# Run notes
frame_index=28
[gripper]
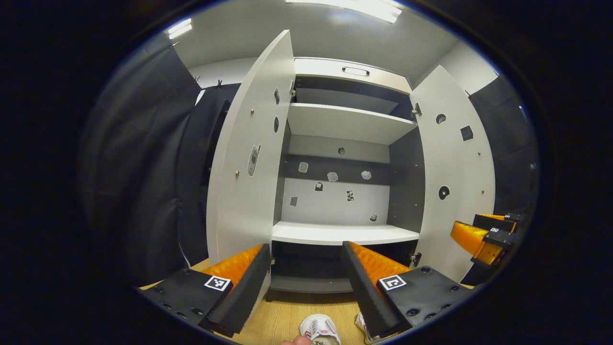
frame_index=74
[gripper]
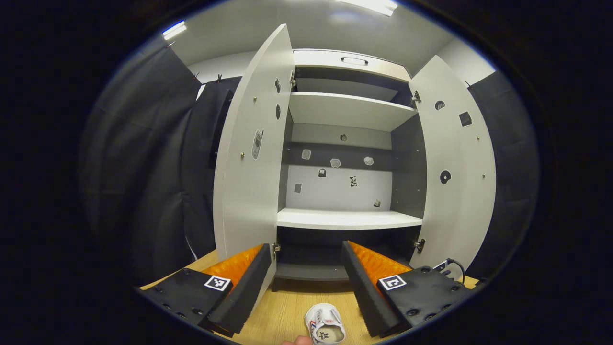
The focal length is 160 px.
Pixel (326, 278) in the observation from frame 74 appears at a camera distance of 35.1 centimetres.
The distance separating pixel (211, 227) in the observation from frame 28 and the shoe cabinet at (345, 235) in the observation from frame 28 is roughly 41.0 centimetres.
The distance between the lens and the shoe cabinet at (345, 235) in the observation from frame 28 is 43.6 centimetres.
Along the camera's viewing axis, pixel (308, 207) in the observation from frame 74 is 68.7 centimetres out.
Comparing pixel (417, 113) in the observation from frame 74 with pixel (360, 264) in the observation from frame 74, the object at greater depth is pixel (417, 113) in the observation from frame 74.
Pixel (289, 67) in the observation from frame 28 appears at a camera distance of 35.7 centimetres.
